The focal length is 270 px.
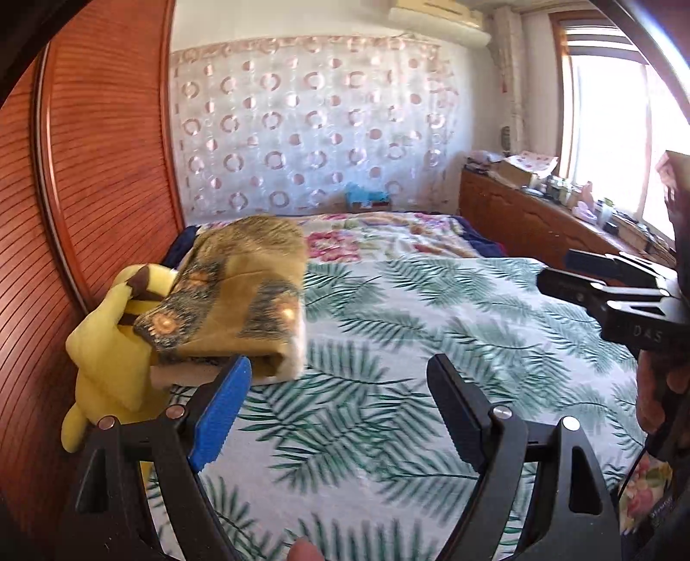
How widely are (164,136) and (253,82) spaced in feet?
3.387

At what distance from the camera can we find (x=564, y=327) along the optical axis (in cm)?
30.6

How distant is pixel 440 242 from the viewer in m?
1.127

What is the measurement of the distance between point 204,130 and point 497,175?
7.114 feet

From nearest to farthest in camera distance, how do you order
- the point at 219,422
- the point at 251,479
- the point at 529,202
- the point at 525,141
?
the point at 219,422 < the point at 251,479 < the point at 529,202 < the point at 525,141

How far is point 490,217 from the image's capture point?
169.4 centimetres

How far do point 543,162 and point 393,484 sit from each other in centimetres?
212.3

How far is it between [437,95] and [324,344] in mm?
2144

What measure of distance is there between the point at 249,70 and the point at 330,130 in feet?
2.568

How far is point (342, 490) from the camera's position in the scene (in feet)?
0.540

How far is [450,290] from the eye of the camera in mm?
388

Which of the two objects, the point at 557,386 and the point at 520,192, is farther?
the point at 520,192

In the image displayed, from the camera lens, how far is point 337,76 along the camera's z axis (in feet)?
4.721

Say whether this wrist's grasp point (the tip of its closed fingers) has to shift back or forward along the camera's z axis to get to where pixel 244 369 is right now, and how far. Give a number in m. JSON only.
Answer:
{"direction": "back", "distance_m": 0.022}

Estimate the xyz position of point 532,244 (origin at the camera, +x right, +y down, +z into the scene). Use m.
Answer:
(1.196, -0.285, 1.312)

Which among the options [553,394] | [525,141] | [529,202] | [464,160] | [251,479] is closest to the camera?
[251,479]

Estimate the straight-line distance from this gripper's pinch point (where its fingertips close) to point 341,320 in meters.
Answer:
0.206

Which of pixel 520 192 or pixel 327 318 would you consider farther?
pixel 520 192

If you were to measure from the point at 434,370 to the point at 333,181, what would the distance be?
1.971m

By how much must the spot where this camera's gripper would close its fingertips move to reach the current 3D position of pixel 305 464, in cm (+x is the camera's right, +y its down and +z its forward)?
(-2.7, 10.8, 5.3)

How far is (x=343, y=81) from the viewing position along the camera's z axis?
4.811ft

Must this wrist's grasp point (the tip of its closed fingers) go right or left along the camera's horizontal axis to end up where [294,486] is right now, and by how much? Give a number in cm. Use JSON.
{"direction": "left", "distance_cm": 3.5}

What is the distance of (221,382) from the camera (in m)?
0.089

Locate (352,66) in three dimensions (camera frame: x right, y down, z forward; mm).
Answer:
(103, -1594, 1400)

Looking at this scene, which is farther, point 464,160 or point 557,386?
point 464,160

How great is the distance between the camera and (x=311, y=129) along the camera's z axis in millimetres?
1649

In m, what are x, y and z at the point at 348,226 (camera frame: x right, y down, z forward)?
(0.048, -0.298, 1.232)
